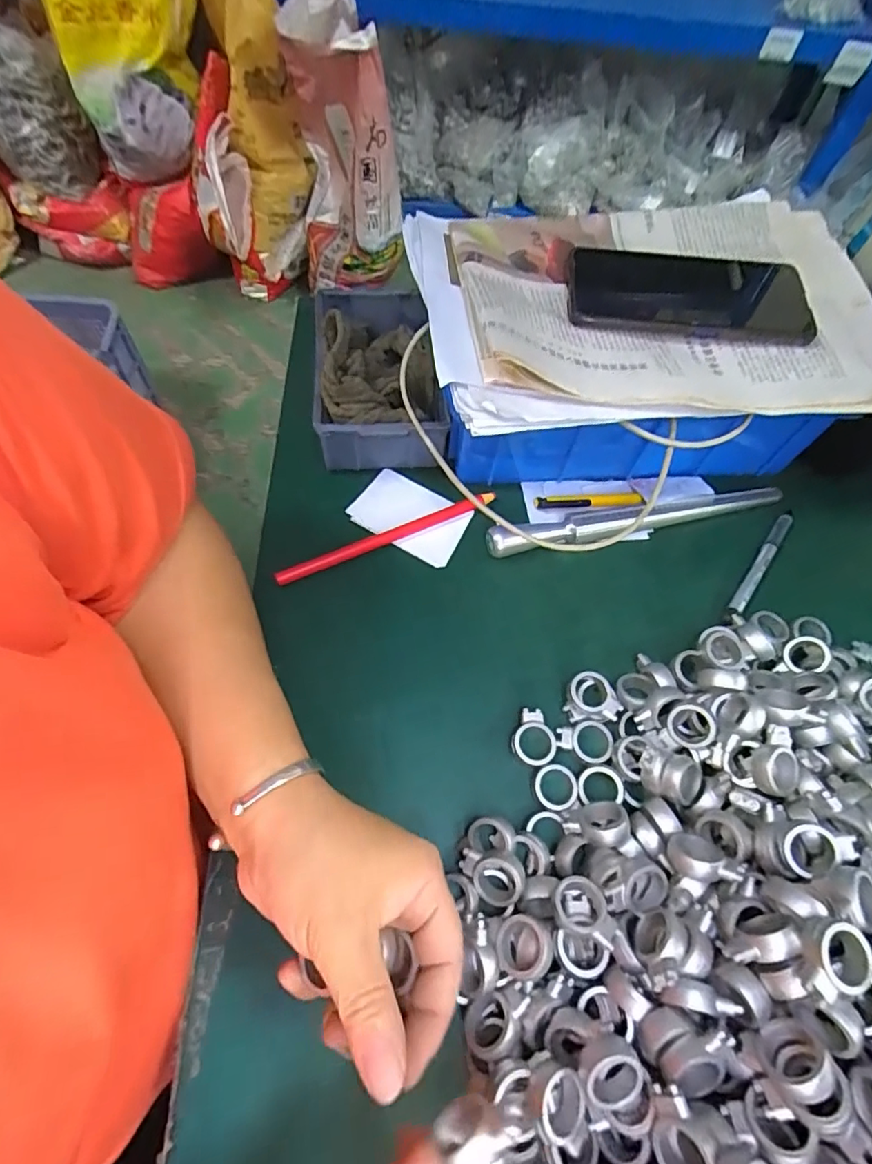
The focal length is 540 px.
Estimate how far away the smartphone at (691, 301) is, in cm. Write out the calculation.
Opposite edges: (567, 287), (810, 308)
Actual span across the view ≈ 16.2 cm
Apparent span = sqrt((810 - 567)^2 + (308 - 287)^2) = 244 px
Depth = focal length * actual span / apparent span = 540 * 16.2 / 244 = 35.9 cm
